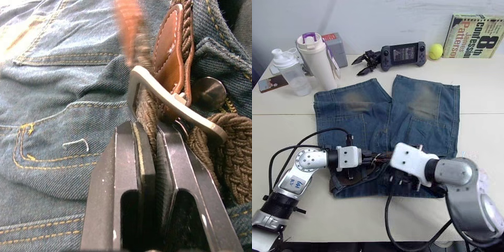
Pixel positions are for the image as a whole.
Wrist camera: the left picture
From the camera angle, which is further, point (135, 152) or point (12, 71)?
point (12, 71)

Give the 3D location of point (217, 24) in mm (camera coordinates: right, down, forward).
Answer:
(41, -45, 90)

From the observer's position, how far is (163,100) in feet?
0.247

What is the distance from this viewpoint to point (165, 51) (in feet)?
0.302

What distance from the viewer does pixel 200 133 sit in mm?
76

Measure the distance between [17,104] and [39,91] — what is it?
25 millimetres

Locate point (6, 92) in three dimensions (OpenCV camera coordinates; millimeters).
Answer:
(-121, -34, 209)

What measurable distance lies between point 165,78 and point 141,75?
13 mm

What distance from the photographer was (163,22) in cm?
10.0

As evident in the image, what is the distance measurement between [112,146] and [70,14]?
24.7 cm

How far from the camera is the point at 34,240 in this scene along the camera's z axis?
0.358ft

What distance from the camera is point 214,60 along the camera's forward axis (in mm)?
93

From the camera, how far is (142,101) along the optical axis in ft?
0.284

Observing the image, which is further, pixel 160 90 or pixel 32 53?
pixel 32 53

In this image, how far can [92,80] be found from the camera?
0.535ft

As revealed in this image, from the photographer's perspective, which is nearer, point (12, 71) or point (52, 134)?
point (52, 134)

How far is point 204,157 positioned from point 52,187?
0.301 feet
